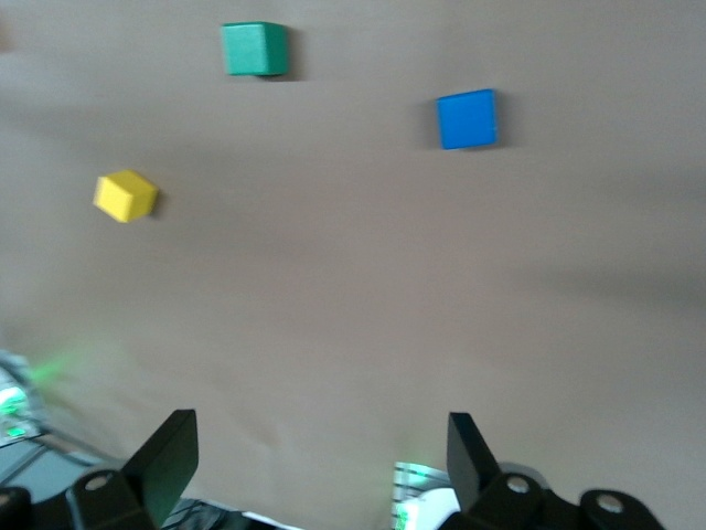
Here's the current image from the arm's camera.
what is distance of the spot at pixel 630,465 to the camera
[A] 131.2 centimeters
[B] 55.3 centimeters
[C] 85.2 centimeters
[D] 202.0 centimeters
[B] 55.3 centimeters

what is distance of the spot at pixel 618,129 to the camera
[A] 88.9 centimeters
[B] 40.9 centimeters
[B] 40.9 centimeters

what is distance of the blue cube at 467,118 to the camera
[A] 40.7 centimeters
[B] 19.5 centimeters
[A] 40.7 centimeters

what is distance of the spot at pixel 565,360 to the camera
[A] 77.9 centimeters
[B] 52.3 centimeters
[B] 52.3 centimeters

